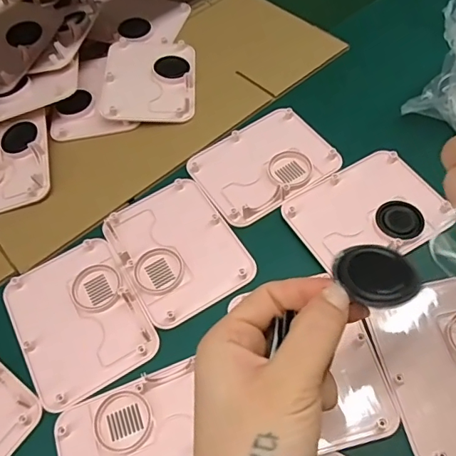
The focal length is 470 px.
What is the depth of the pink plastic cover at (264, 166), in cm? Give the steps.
Endpoints: (209, 198), (316, 132)
Real span ≈ 12.1 cm
Span in pixels = sqrt((316 - 209)^2 + (198 - 132)^2) = 126 px
Distance = focal length * real span / span in pixels = 470 * 12.1 / 126 = 45.1 cm
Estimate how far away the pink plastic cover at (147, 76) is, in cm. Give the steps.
Endpoints: (103, 83), (195, 82)
Real span ≈ 10.0 cm
Span in pixels = sqrt((195 - 103)^2 + (83 - 82)^2) = 92 px
Distance = focal length * real span / span in pixels = 470 * 10.0 / 92 = 51.1 cm
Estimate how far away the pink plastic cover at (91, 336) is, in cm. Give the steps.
Endpoints: (45, 263), (107, 385)
Real span ≈ 11.2 cm
Span in pixels = sqrt((107 - 45)^2 + (385 - 263)^2) = 137 px
Distance = focal length * real span / span in pixels = 470 * 11.2 / 137 = 38.4 cm
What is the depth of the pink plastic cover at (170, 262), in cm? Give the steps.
Endpoints: (149, 195), (210, 306)
Real span ≈ 11.0 cm
Span in pixels = sqrt((210 - 149)^2 + (306 - 195)^2) = 127 px
Distance = focal length * real span / span in pixels = 470 * 11.0 / 127 = 40.7 cm
